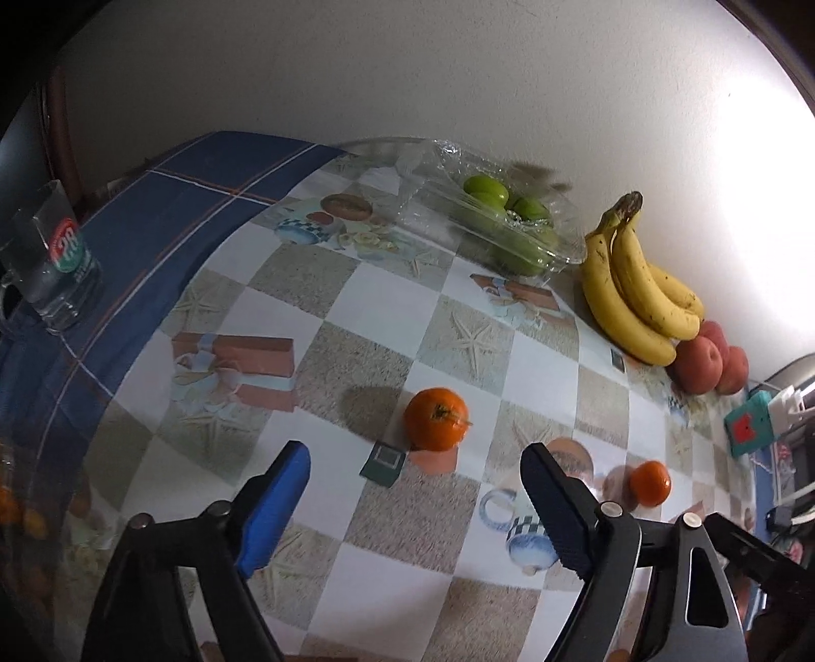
Please work out how wide the orange @ (437, 423) is. I need it in cm. Leave out the unit. 3.6
how far away is the orange @ (437, 423) from the camera in this shot
I need it in cm. Leave out the unit. 16.2
From the camera, how far is the blue cloth @ (168, 198) (cm)? Leave out the unit. 23.5
